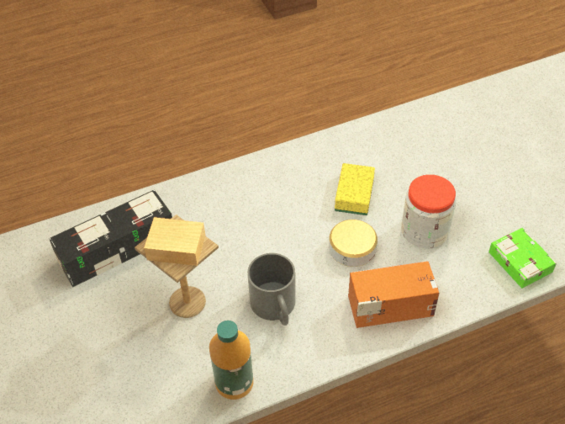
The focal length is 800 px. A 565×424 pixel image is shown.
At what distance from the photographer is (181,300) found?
53.14 inches

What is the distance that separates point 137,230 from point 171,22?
1678 mm

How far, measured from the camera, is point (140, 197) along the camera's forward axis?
1.421m

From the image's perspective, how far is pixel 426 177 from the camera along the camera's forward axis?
1.381 m

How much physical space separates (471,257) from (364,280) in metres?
0.232

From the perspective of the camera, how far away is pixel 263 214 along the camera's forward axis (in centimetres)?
147.8

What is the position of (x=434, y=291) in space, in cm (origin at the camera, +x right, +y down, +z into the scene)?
(24.3, 12.7, 127.6)

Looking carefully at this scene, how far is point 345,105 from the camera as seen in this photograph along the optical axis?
258.3cm

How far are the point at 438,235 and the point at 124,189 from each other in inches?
48.44

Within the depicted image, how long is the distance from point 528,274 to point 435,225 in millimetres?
175

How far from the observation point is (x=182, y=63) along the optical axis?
8.971 feet

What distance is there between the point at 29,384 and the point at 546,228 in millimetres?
932

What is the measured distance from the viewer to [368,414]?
189.1 cm

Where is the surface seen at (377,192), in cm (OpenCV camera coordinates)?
(18.1, -3.7, 150.9)

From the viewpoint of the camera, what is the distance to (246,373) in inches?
47.11

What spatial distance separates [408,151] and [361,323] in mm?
421

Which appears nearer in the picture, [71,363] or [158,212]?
[71,363]

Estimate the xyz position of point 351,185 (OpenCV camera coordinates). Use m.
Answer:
(0.127, -0.049, 1.476)

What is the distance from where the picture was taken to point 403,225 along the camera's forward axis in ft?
4.666
